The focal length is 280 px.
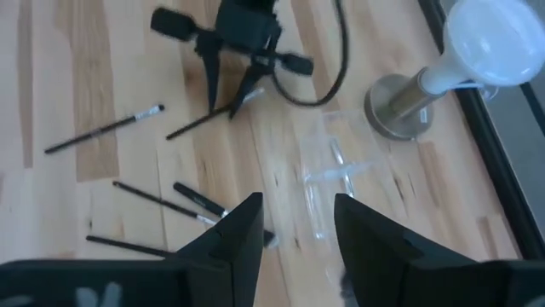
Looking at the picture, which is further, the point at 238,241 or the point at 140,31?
the point at 140,31

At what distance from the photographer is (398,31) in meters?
0.44

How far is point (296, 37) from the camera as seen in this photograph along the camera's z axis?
0.41m

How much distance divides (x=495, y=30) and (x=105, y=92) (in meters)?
0.42

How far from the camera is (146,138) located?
33.6cm

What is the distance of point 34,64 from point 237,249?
0.42 meters

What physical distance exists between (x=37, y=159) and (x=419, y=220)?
1.545 ft

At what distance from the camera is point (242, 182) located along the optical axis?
34.0 centimetres

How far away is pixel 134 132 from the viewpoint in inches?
13.23

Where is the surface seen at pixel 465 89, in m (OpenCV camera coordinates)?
(0.289, -0.097, 0.411)

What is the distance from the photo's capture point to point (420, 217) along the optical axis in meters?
0.36

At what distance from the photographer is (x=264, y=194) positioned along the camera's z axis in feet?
1.12

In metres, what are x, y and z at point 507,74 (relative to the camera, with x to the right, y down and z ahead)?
(0.203, -0.069, 0.236)

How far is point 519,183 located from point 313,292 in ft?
1.06

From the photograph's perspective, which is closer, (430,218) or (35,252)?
(35,252)

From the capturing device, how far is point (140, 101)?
347mm

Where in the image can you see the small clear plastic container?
(341, 174)

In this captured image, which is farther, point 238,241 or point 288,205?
point 288,205
